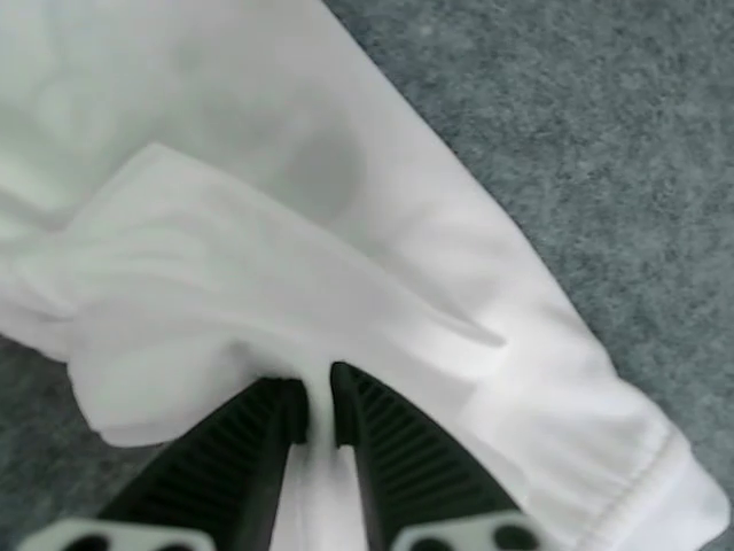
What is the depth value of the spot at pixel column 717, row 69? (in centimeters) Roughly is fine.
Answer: 18 cm from the camera.
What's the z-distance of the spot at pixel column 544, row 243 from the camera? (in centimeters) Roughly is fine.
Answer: The camera is 17 cm from the spot at pixel column 544, row 243.
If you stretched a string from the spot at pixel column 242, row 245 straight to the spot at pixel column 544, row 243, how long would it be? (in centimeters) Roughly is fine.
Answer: Around 10 cm.
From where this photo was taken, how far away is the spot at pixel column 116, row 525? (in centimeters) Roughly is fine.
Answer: It's 7 cm away.
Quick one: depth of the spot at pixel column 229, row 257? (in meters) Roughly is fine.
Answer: About 0.14 m from the camera.
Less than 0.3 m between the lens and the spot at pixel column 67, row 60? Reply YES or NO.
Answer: YES
